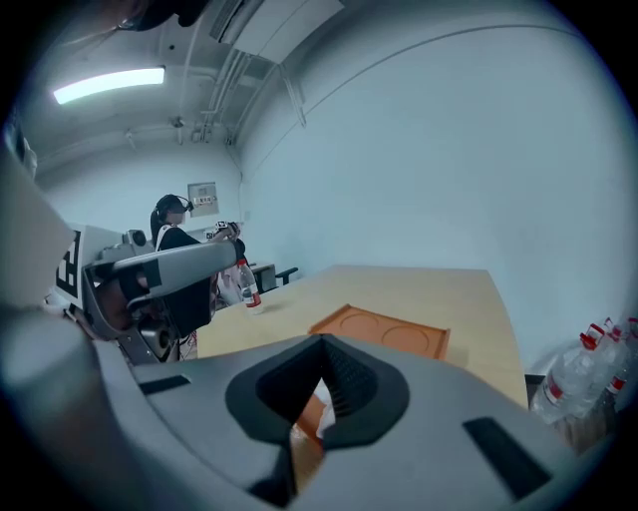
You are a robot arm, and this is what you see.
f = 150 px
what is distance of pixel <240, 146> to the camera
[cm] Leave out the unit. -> 218.8
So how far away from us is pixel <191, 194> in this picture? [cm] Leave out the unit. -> 189.6
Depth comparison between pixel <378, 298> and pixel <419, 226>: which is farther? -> pixel <419, 226>
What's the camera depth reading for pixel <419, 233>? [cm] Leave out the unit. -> 78.4
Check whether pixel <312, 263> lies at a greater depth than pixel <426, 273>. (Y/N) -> Y
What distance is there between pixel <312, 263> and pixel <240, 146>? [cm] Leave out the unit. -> 258.8
